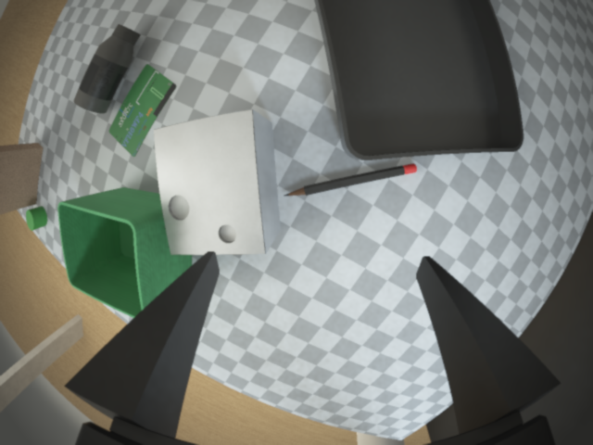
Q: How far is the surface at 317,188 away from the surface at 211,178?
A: 8.5 cm
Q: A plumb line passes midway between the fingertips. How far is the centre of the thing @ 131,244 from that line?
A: 17.5 cm
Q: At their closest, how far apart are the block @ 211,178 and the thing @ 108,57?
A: 10.8 cm
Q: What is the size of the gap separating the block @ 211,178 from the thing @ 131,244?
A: 0.7 cm
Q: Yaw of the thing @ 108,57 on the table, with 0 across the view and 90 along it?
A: 56 degrees
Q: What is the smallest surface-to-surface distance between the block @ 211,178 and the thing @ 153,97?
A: 4.6 cm
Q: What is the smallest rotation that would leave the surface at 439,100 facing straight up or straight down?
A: 0 degrees
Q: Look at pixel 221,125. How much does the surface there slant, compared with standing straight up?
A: 90 degrees
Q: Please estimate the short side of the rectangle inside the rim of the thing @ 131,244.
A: 7.8 cm
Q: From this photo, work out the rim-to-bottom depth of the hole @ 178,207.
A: 0.3 cm
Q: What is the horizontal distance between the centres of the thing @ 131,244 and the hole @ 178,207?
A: 8.5 cm
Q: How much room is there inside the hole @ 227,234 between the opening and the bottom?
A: 0.4 cm
